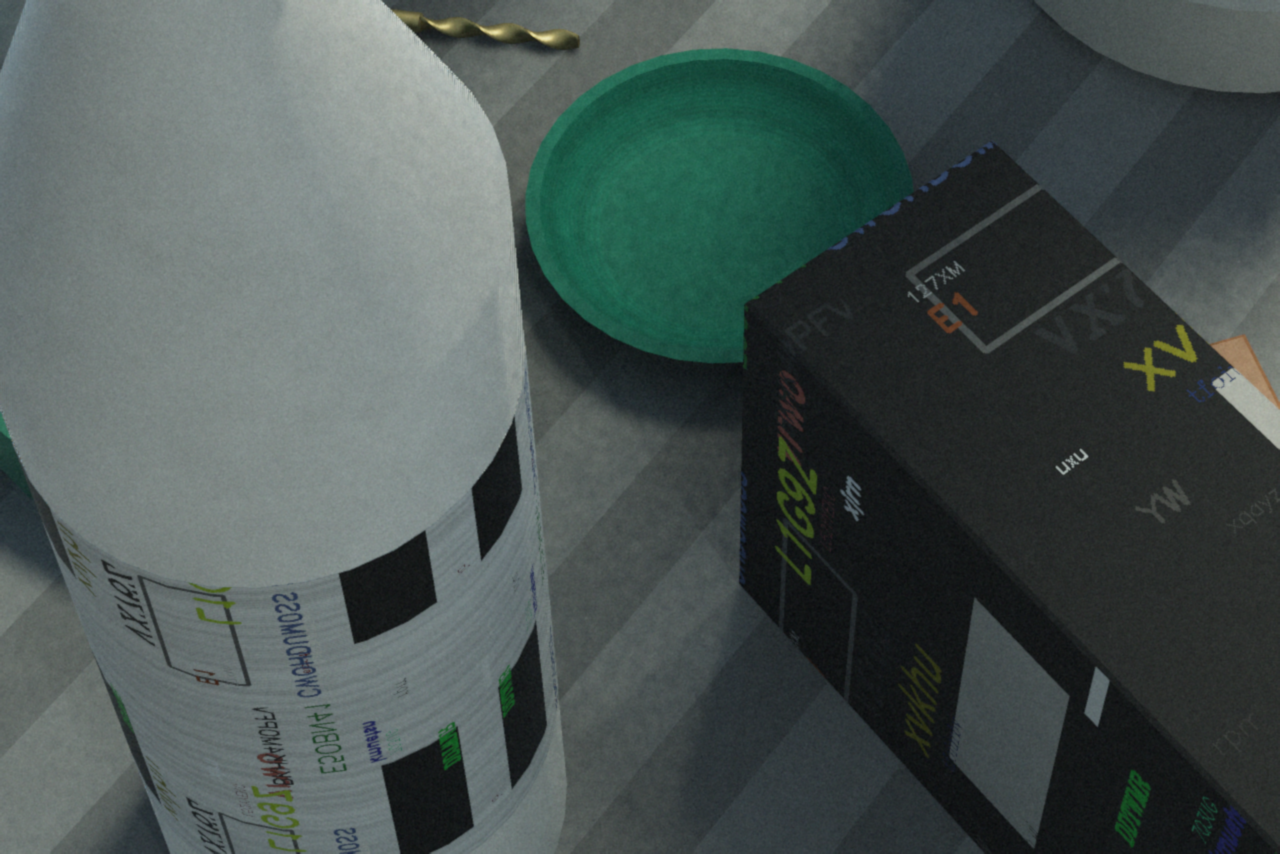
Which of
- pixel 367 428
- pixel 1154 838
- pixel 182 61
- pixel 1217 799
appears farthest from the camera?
pixel 1154 838

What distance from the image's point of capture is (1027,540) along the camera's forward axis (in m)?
0.468

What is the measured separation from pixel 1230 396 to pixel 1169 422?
1.2cm

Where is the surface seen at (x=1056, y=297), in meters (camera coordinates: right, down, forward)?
(0.070, -0.022, 0.493)

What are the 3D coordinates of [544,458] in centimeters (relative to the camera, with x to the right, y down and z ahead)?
(-1.9, 0.6, 59.4)

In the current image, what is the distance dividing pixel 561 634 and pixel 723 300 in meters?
0.083

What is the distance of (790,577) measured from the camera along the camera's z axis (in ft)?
1.805

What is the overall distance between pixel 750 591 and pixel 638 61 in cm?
13.7

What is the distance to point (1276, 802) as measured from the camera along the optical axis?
44.3 centimetres

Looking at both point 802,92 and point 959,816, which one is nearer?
point 959,816

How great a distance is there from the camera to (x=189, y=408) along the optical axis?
14.72 inches

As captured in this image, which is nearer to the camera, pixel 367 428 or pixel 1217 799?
pixel 367 428

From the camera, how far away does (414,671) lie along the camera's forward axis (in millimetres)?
442

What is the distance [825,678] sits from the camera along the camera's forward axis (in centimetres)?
56.5

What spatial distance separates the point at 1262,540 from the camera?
1.532 feet

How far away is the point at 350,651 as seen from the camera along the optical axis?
16.88 inches

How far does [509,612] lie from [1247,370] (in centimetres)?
18.0
